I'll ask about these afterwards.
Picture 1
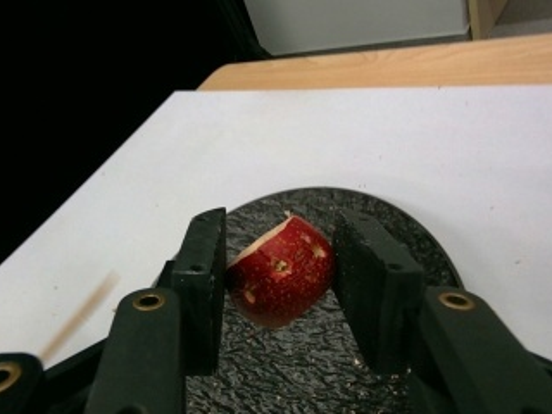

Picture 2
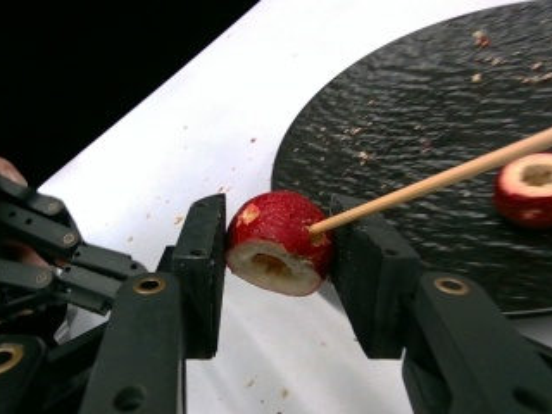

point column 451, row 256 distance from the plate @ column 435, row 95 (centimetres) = 11.7
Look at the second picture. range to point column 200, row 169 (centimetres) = 32.8
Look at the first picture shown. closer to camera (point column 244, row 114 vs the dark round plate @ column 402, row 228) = dark round plate @ column 402, row 228
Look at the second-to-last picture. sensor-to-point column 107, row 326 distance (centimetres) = 30.4
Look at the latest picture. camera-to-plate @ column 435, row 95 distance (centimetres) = 23.6
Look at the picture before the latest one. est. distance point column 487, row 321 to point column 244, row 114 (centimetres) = 40.0
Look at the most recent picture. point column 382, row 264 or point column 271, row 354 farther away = point column 271, row 354
